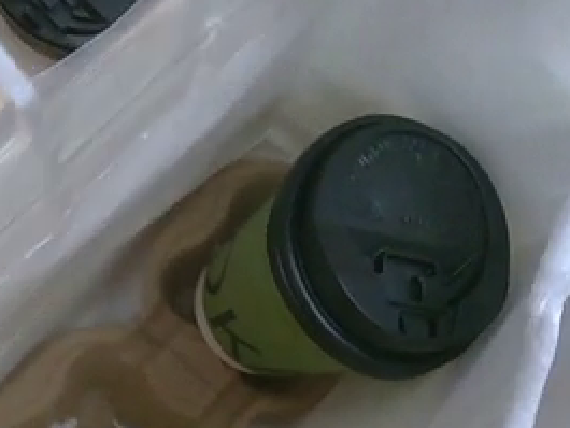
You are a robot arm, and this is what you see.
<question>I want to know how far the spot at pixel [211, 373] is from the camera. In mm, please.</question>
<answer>368</answer>
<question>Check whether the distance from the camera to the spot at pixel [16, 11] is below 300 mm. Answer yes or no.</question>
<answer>no</answer>
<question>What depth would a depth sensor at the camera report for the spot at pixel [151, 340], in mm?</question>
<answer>370</answer>
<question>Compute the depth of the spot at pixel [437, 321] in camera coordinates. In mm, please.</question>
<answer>241</answer>
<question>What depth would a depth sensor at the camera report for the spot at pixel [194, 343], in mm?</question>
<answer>371</answer>
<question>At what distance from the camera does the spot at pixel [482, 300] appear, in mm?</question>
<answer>247</answer>
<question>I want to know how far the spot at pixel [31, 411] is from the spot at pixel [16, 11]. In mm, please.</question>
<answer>193</answer>
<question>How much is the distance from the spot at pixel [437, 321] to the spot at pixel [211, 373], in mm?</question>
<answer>154</answer>
